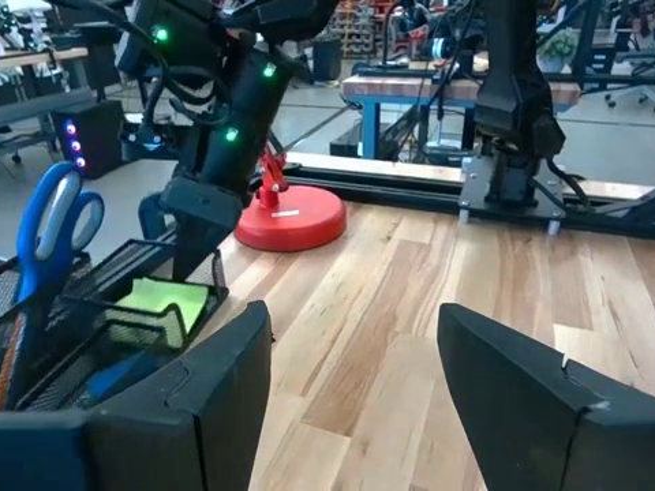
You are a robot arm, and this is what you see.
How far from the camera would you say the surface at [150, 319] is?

13.9 in

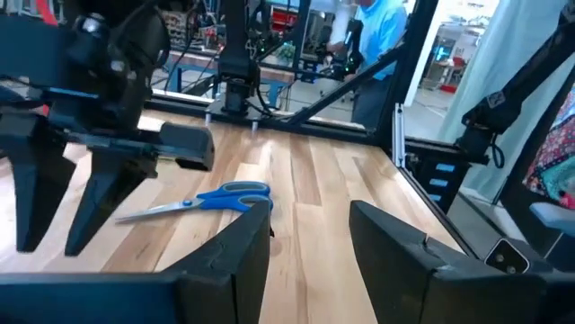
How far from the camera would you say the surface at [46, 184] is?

7.6 in

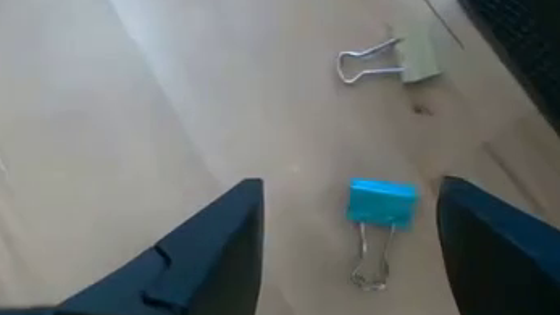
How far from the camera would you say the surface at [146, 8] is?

5.5 in

